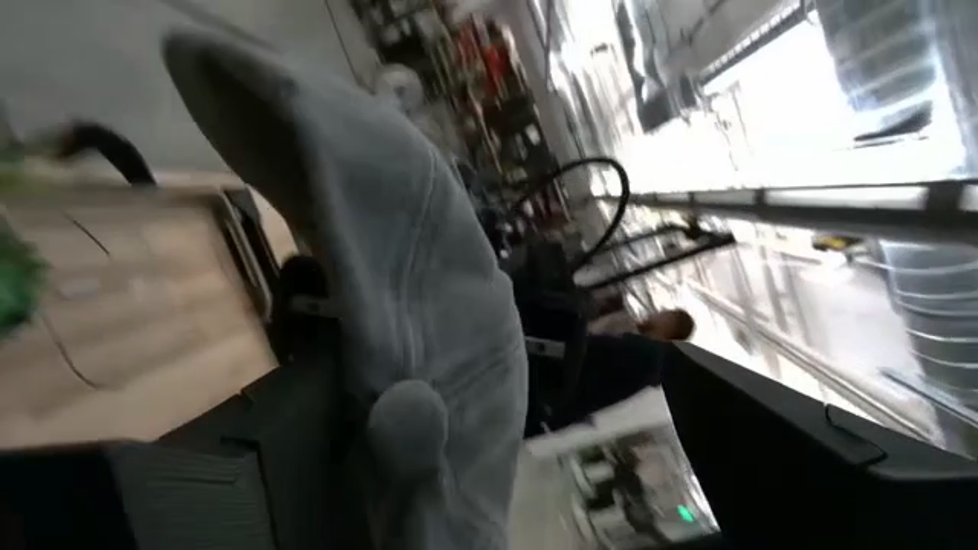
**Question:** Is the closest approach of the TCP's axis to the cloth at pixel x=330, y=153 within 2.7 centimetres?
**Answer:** no

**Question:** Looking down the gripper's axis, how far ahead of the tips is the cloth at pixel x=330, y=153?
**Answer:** Approximately 0.7 centimetres.

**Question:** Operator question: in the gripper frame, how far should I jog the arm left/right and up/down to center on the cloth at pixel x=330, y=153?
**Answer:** 4.3 centimetres to the left / 4.5 centimetres up.

